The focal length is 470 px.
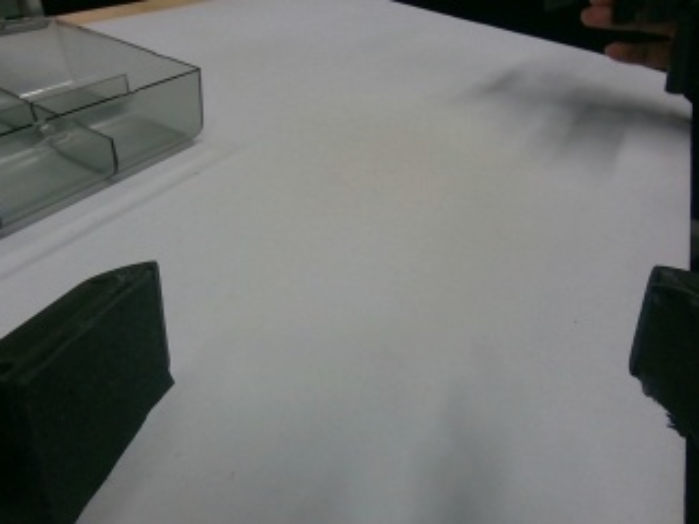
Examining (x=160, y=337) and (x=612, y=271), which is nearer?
(x=160, y=337)

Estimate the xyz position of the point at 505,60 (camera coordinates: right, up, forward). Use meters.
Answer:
(0.162, 0.210, 0.488)

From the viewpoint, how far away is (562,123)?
376mm

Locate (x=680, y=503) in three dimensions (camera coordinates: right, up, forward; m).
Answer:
(0.104, -0.076, 0.147)

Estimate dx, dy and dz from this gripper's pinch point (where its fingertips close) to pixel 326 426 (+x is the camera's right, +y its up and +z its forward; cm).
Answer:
(-1.9, -4.7, 4.1)

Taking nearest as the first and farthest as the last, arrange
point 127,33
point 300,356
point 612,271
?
point 300,356, point 612,271, point 127,33

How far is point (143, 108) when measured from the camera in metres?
0.23

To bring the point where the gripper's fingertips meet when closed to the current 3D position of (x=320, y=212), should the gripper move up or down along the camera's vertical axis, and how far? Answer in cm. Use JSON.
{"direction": "up", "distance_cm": 3.2}

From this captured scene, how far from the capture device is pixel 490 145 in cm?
32.9

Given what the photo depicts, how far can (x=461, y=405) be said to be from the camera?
0.17 metres

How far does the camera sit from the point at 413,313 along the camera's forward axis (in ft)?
0.65

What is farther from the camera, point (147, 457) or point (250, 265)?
point (250, 265)

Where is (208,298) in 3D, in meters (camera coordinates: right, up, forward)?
(-0.057, -0.014, 0.190)

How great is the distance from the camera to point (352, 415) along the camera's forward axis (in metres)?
0.16

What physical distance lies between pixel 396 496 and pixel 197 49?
0.39 m

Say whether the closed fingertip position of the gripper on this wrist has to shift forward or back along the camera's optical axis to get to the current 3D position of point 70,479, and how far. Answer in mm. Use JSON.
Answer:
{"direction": "back", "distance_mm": 49}

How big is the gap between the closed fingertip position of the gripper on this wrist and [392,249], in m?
0.12

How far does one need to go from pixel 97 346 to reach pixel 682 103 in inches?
21.31

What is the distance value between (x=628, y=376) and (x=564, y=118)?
26.4 centimetres

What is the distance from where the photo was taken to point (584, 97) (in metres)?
0.43

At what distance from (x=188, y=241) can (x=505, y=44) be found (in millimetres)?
469

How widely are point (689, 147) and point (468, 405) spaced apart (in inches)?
13.00

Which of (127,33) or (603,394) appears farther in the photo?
(127,33)

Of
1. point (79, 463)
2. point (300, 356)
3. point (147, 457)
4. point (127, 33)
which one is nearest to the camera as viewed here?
point (79, 463)

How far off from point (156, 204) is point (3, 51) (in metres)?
0.15

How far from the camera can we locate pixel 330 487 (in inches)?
5.44

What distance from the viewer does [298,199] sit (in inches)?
9.85
